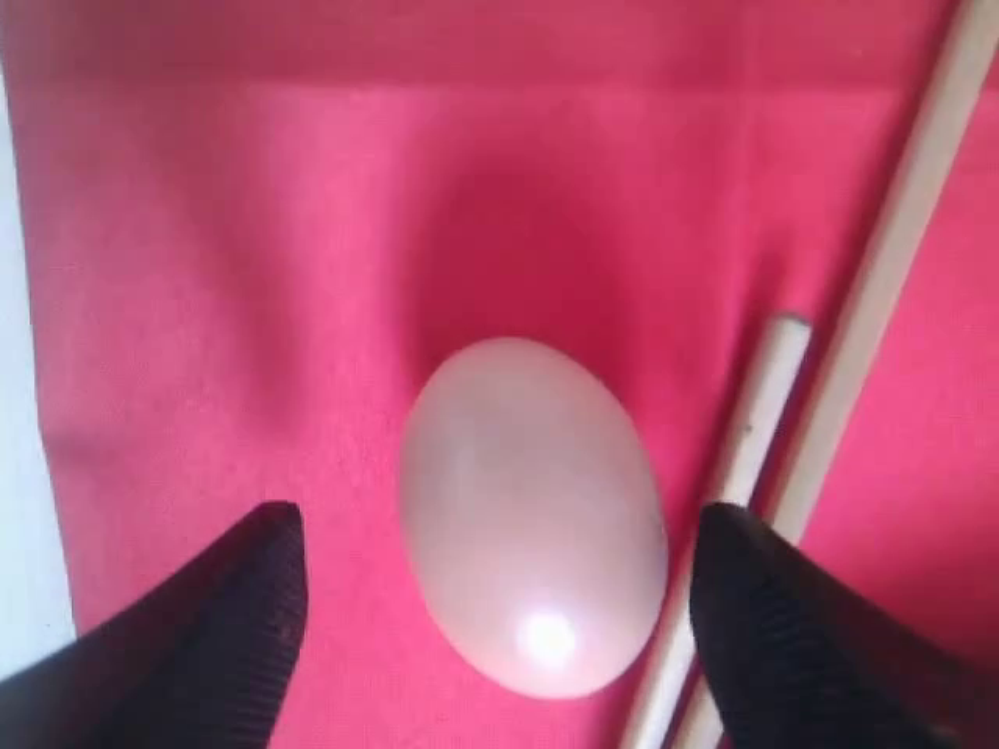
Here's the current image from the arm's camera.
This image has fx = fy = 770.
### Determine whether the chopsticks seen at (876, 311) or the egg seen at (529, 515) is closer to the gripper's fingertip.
The egg.

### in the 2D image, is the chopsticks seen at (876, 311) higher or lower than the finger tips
Higher.

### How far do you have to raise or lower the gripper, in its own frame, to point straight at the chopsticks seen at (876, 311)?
Up 3.2 cm.

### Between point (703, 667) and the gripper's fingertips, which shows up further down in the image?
Point (703, 667).

